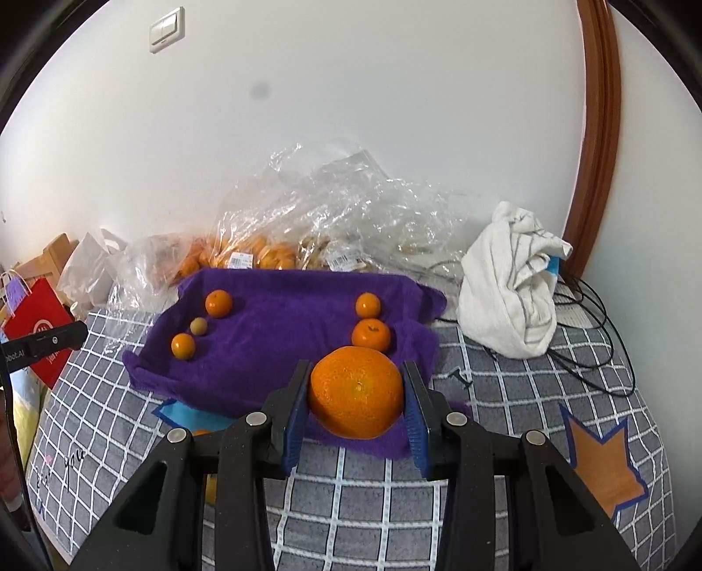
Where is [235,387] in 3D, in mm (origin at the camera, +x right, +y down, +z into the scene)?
(-134, 98, 269)

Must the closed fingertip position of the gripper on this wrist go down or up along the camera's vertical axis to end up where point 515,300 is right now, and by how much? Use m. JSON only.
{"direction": "up", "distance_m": 0.035}

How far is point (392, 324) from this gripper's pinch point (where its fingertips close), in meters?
0.198

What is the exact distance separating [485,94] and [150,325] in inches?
25.88

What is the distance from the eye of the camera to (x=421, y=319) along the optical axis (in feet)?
1.072

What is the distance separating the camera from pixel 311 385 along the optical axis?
0.101 m

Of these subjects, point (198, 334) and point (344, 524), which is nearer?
point (344, 524)

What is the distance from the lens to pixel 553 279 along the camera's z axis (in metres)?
0.308

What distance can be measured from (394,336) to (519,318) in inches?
5.65

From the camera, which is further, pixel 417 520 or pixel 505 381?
pixel 505 381

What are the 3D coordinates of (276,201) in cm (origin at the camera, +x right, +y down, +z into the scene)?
(-13.4, -16.5, 42.3)

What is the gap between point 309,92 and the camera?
1.100ft

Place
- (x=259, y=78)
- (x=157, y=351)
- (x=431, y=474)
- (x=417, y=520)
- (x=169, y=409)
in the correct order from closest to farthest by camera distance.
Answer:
1. (x=431, y=474)
2. (x=417, y=520)
3. (x=169, y=409)
4. (x=157, y=351)
5. (x=259, y=78)

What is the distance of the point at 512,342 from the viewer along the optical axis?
0.255 metres

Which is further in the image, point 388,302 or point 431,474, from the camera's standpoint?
point 388,302

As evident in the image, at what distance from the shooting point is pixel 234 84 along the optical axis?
31.7 cm

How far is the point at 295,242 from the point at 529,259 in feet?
1.166

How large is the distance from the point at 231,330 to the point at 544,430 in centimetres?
39.3

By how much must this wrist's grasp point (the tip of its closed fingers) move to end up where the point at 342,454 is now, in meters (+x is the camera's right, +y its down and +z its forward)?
(-0.014, 0.104, 0.087)

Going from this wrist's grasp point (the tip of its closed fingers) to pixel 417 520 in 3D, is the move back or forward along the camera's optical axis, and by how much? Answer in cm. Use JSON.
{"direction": "forward", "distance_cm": 3.4}

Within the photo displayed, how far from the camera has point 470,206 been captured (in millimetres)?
439

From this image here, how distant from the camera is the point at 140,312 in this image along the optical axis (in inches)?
14.07

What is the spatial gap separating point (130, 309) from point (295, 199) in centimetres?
36.0

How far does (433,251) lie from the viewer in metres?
0.414

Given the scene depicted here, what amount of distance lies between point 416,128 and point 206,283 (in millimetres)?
418

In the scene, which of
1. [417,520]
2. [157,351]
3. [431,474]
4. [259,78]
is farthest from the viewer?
[259,78]

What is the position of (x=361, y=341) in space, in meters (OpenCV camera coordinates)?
(0.006, 0.045, 0.282)
